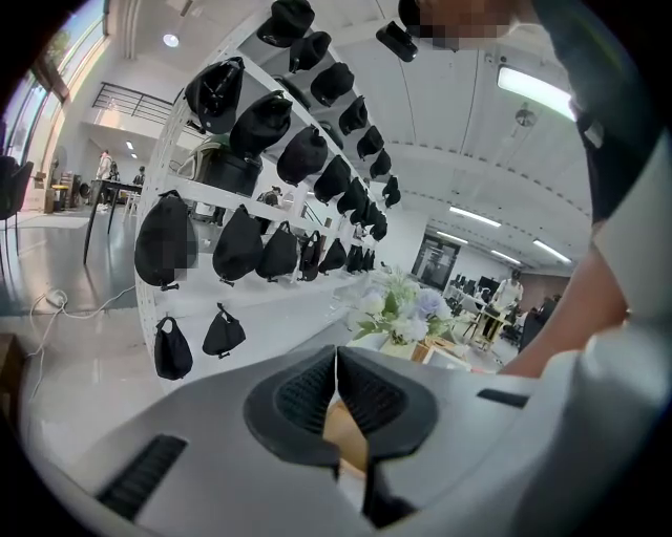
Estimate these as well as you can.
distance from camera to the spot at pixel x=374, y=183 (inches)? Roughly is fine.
around 71 inches
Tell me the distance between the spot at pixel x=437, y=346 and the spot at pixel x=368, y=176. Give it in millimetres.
around 1650 millimetres
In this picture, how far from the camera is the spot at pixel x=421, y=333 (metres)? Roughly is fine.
around 0.23 metres
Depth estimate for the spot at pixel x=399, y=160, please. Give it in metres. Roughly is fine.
around 2.69 metres
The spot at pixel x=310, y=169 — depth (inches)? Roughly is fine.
around 22 inches
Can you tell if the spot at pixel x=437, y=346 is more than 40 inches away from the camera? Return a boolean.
false
